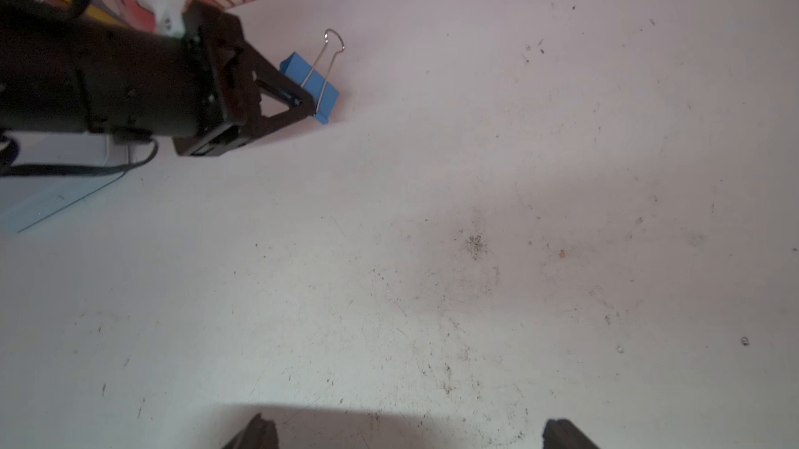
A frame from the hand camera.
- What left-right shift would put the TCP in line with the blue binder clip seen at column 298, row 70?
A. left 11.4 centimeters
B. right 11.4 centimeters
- A.
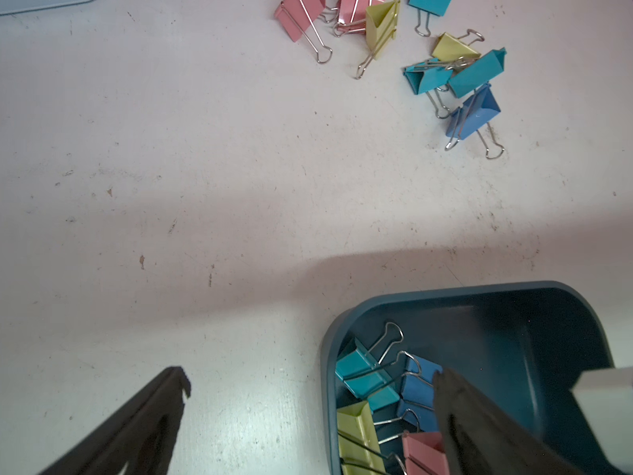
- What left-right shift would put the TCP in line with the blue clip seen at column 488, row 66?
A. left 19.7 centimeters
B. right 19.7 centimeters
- B.
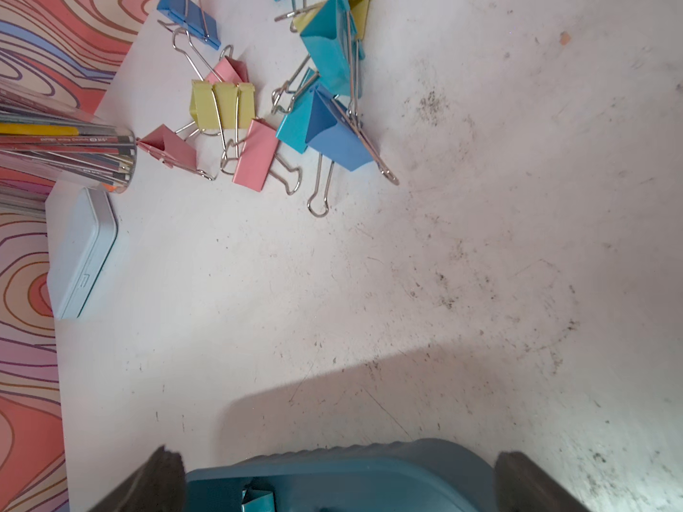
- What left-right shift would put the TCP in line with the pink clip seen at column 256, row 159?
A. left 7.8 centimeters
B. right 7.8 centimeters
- A.
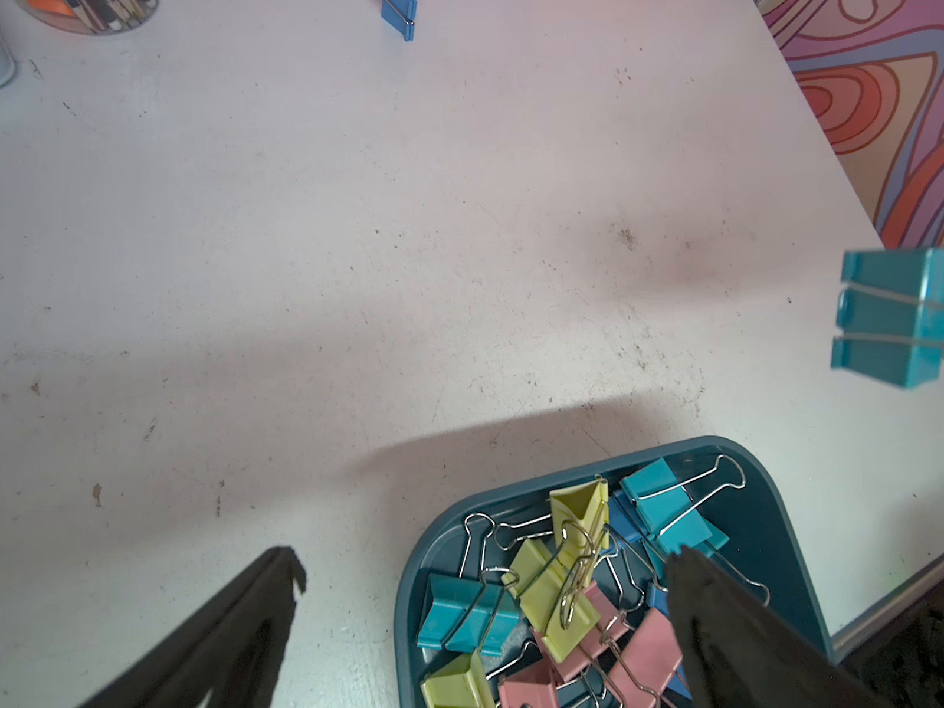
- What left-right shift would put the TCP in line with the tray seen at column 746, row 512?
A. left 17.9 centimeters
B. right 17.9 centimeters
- B.
